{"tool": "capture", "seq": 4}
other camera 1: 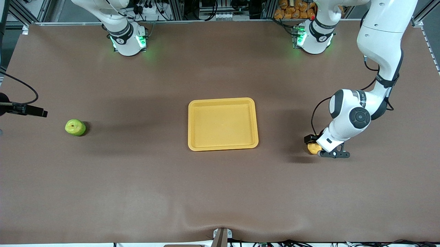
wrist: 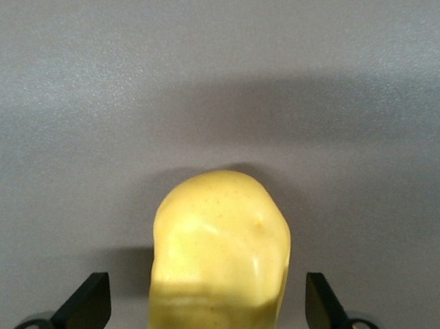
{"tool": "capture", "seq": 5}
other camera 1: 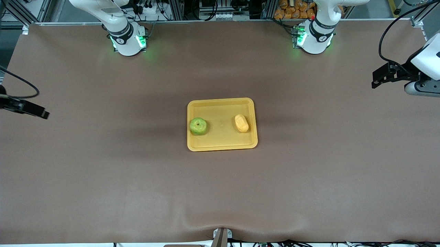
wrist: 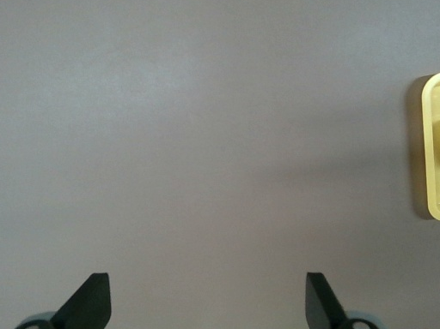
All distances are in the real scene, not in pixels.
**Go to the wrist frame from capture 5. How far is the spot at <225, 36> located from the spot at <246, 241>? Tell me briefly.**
roughly 37.2 cm

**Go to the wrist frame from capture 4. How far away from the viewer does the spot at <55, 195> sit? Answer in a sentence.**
The camera is 16.2 cm from the spot at <55, 195>.

